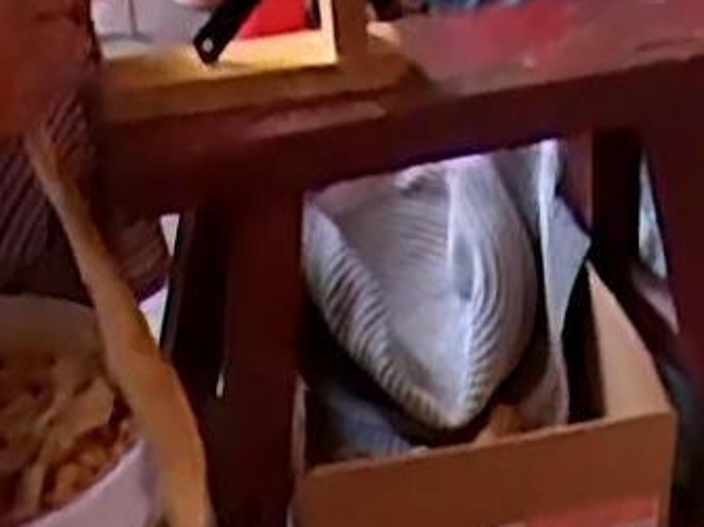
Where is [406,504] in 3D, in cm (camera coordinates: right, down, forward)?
(3.0, 13.2, 81.1)

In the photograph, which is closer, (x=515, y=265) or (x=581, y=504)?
(x=581, y=504)

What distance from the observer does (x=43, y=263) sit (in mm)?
992

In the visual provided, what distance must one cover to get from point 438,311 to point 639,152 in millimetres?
227

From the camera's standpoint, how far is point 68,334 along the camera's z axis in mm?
911

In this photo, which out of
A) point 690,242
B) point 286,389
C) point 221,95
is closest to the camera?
point 221,95

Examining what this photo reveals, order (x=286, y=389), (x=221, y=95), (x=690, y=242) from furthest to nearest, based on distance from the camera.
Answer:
(x=690, y=242), (x=286, y=389), (x=221, y=95)

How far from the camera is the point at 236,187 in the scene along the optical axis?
30.00 inches

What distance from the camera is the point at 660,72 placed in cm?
81.2

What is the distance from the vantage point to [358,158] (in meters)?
0.753

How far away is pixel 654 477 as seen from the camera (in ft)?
2.711

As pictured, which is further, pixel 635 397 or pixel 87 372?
pixel 635 397

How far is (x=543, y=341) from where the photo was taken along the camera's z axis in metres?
0.983

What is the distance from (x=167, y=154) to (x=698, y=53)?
0.965 feet

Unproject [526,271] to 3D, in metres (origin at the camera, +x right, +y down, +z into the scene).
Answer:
(0.117, 0.006, 0.995)

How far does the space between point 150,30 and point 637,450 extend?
147.6cm

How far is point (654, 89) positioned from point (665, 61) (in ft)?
0.071

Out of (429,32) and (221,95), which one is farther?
(429,32)

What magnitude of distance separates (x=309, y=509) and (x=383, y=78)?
0.237 metres

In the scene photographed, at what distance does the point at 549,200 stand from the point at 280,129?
280 mm

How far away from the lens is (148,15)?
211.0 centimetres

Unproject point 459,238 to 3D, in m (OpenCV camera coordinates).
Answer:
(0.072, -0.017, 1.001)

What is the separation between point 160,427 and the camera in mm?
781
